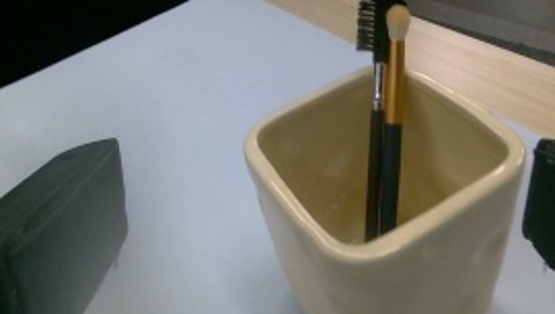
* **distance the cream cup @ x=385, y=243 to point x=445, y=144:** 3 inches.
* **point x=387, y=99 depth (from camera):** 7 inches.
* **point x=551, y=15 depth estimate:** 57 inches.
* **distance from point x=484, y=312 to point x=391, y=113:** 4 inches.
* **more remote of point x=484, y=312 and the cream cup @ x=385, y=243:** Point x=484, y=312.
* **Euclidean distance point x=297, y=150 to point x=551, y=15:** 64 inches.
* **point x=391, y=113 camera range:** 7 inches.
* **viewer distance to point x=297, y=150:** 8 inches.
